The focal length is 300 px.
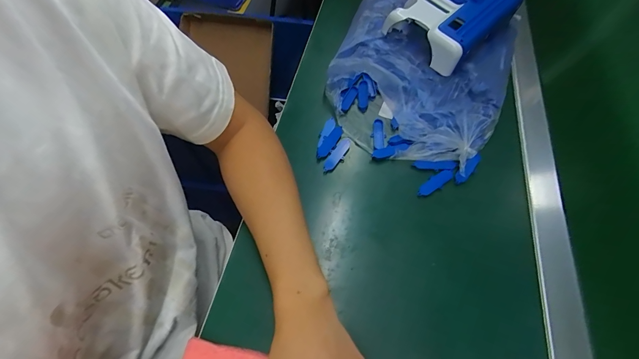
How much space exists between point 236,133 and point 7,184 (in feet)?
0.64

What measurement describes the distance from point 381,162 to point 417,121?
0.08 metres

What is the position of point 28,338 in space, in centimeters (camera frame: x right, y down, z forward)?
(-17.3, 9.5, 17.8)

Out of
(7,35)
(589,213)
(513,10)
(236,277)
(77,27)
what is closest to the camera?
(7,35)

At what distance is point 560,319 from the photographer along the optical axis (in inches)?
29.77

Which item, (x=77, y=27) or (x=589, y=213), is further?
(x=589, y=213)

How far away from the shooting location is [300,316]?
25.9 centimetres

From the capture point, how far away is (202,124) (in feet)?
0.97

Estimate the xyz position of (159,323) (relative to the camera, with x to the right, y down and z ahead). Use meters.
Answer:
(-0.188, 0.169, 0.349)

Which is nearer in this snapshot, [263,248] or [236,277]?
[263,248]

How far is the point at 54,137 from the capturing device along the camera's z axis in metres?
0.18

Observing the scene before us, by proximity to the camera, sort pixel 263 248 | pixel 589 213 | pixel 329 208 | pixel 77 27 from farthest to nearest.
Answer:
pixel 589 213
pixel 329 208
pixel 263 248
pixel 77 27

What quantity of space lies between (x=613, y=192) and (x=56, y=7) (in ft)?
5.03

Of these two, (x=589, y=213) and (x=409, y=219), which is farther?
(x=589, y=213)

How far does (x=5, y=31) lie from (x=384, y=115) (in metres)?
0.39

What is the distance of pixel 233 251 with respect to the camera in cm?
34.1

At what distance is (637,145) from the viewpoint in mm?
994

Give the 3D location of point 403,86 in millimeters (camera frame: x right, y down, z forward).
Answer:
(121, -134, 432)

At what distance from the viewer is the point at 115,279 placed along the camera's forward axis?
27.0cm

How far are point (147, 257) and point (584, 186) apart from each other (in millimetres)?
1486

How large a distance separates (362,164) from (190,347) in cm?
28.4

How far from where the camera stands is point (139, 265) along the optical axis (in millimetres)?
277

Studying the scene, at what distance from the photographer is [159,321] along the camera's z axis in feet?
1.15
